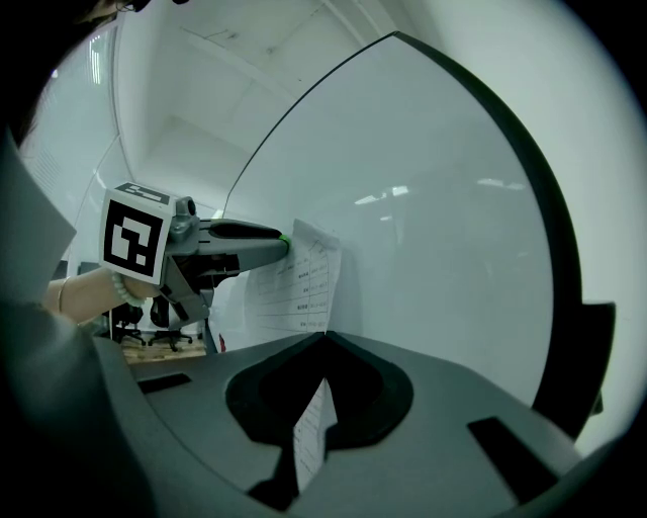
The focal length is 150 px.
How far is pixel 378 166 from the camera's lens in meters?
0.126

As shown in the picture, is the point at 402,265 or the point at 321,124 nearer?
the point at 402,265

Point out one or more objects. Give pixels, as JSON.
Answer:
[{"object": "paper", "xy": [313, 434]}]

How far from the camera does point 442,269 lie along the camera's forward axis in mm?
79

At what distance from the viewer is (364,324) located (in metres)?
0.106

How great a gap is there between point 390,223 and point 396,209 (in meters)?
0.011

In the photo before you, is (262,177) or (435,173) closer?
(435,173)

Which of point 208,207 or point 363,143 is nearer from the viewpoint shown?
point 363,143

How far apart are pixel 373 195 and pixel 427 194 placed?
0.148 feet

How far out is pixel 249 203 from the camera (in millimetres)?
420

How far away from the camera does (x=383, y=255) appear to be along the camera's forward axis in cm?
10.9

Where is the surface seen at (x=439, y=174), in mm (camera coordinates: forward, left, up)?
(87, -82, 60)

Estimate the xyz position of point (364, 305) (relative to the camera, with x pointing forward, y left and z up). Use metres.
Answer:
(0.110, -0.030, -0.036)

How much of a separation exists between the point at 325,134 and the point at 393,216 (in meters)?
0.197

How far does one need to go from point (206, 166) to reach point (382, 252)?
321.0cm

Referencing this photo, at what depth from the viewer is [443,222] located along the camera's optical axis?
8.3 centimetres

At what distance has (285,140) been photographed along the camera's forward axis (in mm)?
331

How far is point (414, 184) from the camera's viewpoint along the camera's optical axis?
9.9cm
